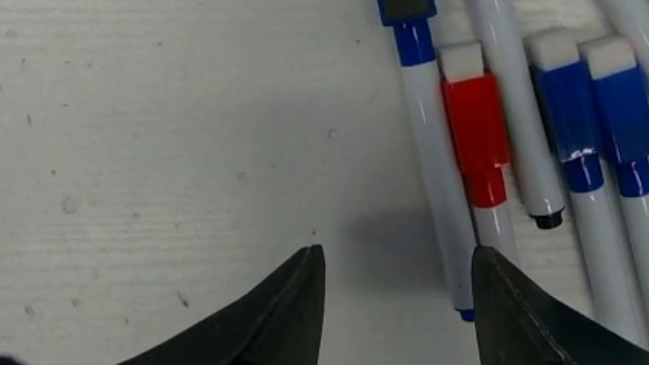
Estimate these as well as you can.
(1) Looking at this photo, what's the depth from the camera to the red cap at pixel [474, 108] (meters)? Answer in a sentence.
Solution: Measured from the camera, the red cap at pixel [474, 108] is 0.146 meters away.
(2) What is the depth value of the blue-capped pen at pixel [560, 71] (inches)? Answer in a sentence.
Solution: Looking through the camera, the blue-capped pen at pixel [560, 71] is about 5.7 inches away.
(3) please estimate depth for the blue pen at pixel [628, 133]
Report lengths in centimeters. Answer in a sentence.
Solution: From the lens, the blue pen at pixel [628, 133] is about 14.8 centimeters away.
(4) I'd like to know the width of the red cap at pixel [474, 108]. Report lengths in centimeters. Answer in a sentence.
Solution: The red cap at pixel [474, 108] measures 1.3 centimeters across.
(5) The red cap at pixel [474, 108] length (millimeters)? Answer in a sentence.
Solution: The longest visible dimension of the red cap at pixel [474, 108] is 33 millimeters.
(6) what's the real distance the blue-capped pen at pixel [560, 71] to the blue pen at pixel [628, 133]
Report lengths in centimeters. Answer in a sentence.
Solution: A string stretched from the blue-capped pen at pixel [560, 71] to the blue pen at pixel [628, 133] would measure 2.3 centimeters.
